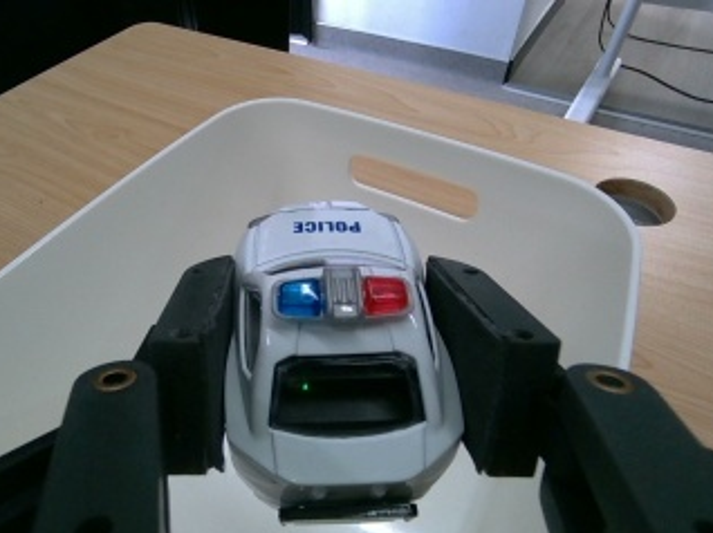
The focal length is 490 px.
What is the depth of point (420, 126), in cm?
40.3
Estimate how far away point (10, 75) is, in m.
1.131
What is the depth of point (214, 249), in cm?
28.6
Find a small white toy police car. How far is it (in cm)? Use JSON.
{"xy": [346, 422], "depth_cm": 7.9}
